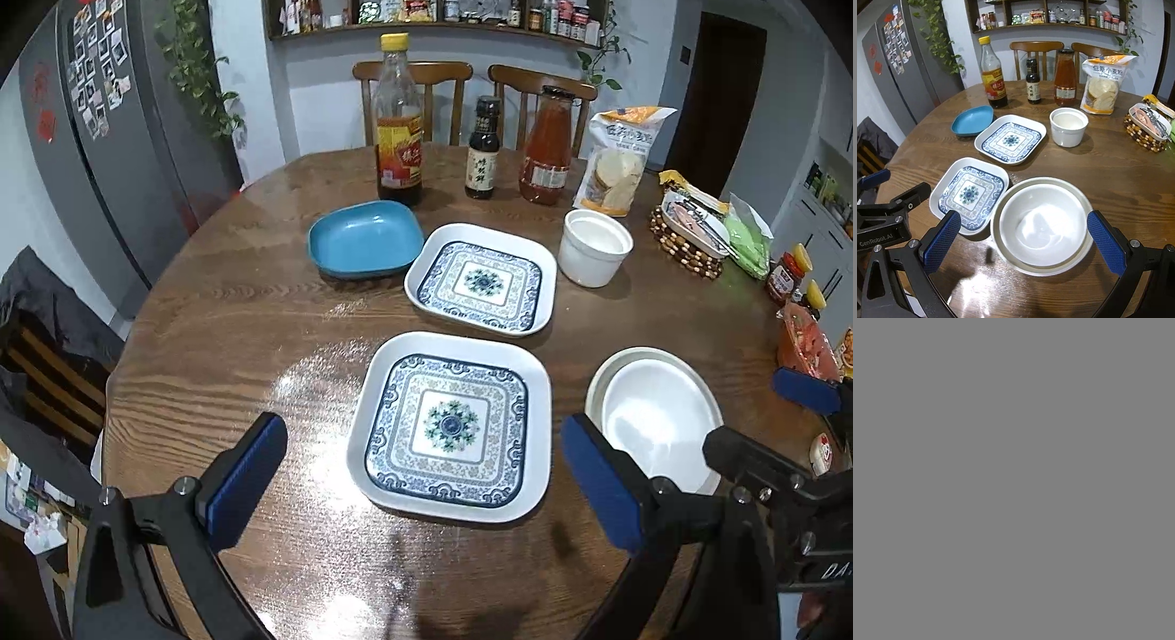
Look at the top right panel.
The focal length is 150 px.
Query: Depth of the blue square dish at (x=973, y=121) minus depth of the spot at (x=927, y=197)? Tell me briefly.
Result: 31.6 cm farther.
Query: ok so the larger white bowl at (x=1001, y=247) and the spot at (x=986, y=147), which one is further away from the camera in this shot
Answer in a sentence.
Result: The spot at (x=986, y=147), it's more distant.
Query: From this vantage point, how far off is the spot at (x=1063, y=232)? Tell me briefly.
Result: Estimated at 20.2 cm.
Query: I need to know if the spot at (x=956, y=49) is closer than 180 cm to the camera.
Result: yes
